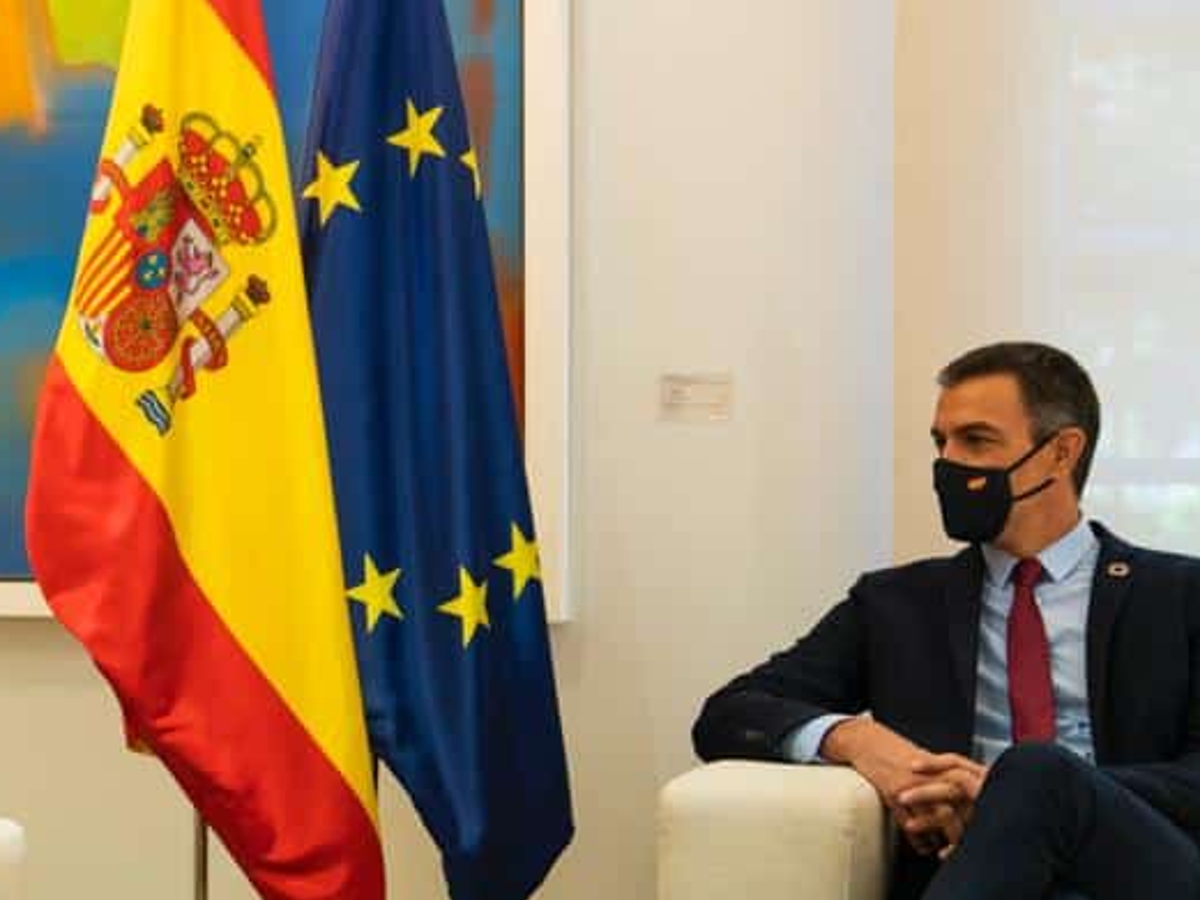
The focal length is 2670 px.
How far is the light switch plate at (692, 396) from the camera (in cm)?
444.9
